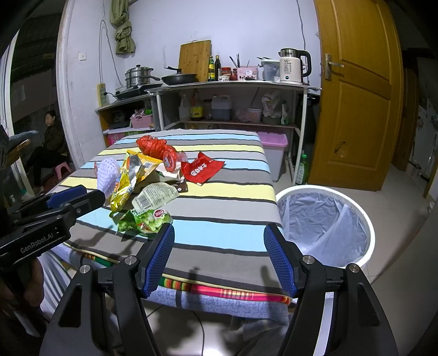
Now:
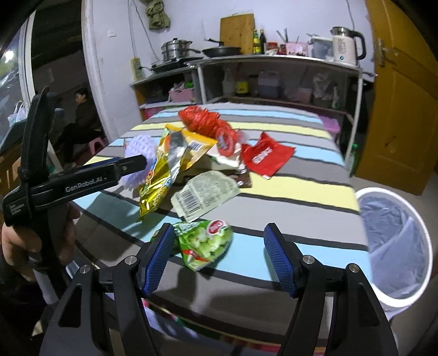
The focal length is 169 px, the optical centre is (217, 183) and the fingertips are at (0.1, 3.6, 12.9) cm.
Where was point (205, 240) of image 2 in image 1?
[152, 221]
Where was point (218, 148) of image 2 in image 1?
[165, 166]
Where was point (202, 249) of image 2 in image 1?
[150, 225]
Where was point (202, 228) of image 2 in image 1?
[150, 213]
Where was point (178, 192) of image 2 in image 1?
[136, 197]
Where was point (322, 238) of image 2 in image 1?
[238, 219]
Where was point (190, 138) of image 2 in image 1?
[144, 160]
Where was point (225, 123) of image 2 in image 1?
[170, 147]
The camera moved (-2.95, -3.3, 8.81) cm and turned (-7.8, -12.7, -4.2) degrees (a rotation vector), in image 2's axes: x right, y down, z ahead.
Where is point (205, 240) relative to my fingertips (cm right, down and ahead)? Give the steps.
Match in image 1: (152, 221)
Lens distortion: small
Corrected for the turn = (152, 221) rotated by (7.8, 12.7, 4.2) degrees = (191, 193)
Parallax in y = 193 - 240 = -47 px
Pixels from centre = 193 - 183 = 10 px
Depth = (focal length * move down - pixels from centre * move ahead) / parallax = (169 * (-3.3) - 10 * 8.81) / (-47) = (-557.7 - 88.1) / (-47) = -645.8 / (-47) = 13.7 cm
Right of the camera ≈ -1.0 cm
Down from the camera ≈ 4.8 cm
From the fingertips = (right, down, depth) - fingertips = (-1.0, 4.8, 13.7) - (0.1, 3.6, 12.9) = (-1.1, 1.2, 0.8) cm
Between the fingers? maybe
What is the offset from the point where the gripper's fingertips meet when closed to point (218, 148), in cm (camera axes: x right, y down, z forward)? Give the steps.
Match in image 1: (165, 166)
Lens distortion: too large to triangulate
Estimated depth ≈ 23.9 cm
Right of the camera ≈ 0.1 cm
Down from the camera ≈ -5.2 cm
From the fingertips = (right, down, depth) - fingertips = (0.1, -5.2, 23.9) - (0.1, 3.6, 12.9) = (0.0, -8.8, 11.0) cm
Between the fingers? no
